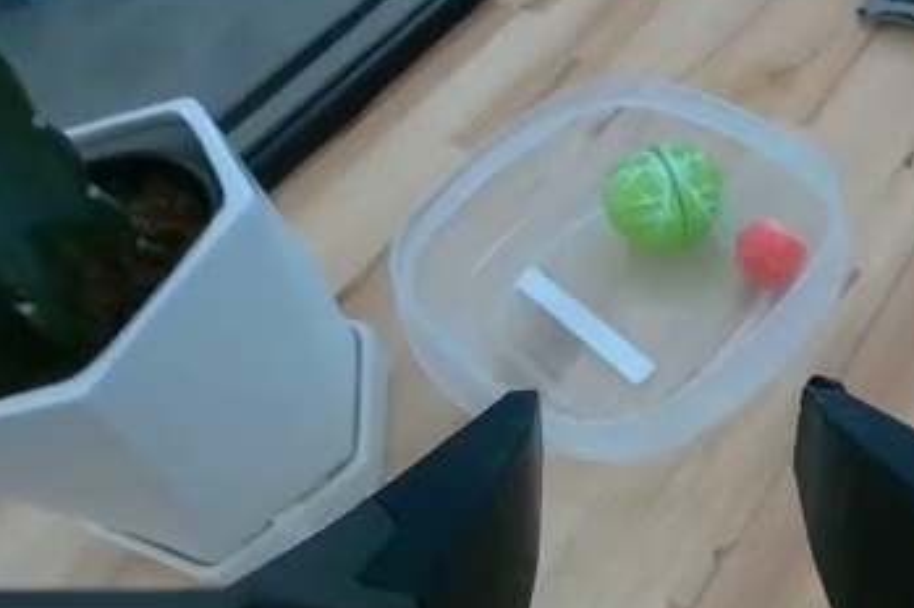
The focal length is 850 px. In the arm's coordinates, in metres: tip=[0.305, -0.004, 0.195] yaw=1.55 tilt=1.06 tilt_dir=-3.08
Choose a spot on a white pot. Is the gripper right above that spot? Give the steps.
White pot: pixel (200, 446)
Spot straight below the gripper: below the picture
Error right in the picture ≈ -0.155 m
Error up in the picture ≈ 0.079 m
Picture right, in the arm's axes = (cos(yaw), sin(yaw)) = (cos(1.55), sin(1.55)) = (0.021, 1.000)
Picture up, in the arm's axes = (-sin(yaw), cos(yaw)) = (-1.000, 0.021)
Move = error right · picture right + error up · picture up = -0.155 · (0.021, 1.000) + 0.079 · (-1.000, 0.021) = (-0.082, -0.153) m
Goal = tip + move = (0.305, -0.004) + (-0.082, -0.153) = (0.223, -0.157) m
Length of the move = √((-0.082)² + (-0.153)²) = 0.174 m
Lined up (within 0.02 m)? 0.174 ≥ 0.02, so no
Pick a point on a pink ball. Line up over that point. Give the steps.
Pink ball: pixel (771, 252)
Spot straight below the gripper: below the picture
Error right in the picture ≈ 0.041 m
Error up in the picture ≈ 0.178 m
Picture right, in the arm's axes = (cos(yaw), sin(yaw)) = (cos(1.55), sin(1.55)) = (0.021, 1.000)
Picture up, in the arm's axes = (-sin(yaw), cos(yaw)) = (-1.000, 0.021)
Move = error right · picture right + error up · picture up = 0.041 · (0.021, 1.000) + 0.178 · (-1.000, 0.021) = (-0.177, 0.045) m
Goal = tip + move = (0.305, -0.004) + (-0.177, 0.045) = (0.128, 0.041) m
Length of the move = √((-0.177)² + 0.045²) = 0.183 m
Lined up before moving (within 0.02 m)? 0.183 ≥ 0.02, so no
